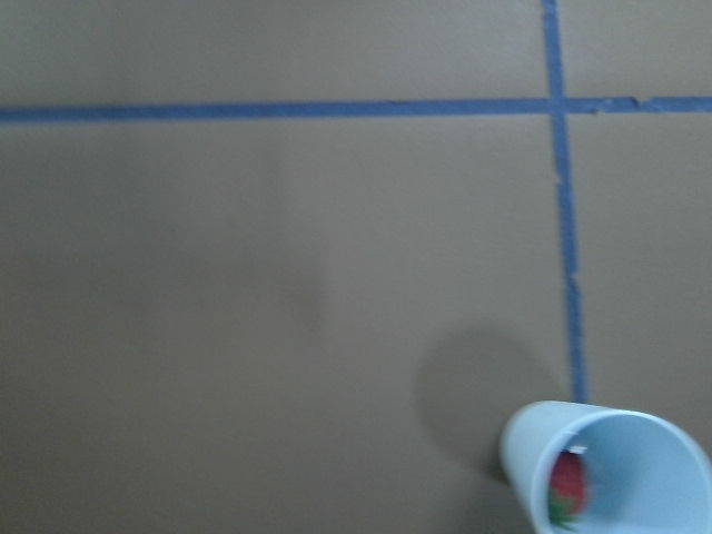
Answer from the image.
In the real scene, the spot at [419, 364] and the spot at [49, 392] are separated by 23.1 cm, point to point.
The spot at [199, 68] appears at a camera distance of 33.0 cm.
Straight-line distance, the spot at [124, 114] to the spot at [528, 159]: 25.7 cm.
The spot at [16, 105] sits 33.1 cm from the camera.
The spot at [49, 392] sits 32.2 cm from the camera.
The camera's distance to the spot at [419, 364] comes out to 31.8 cm.
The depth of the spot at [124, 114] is 32.9 cm.
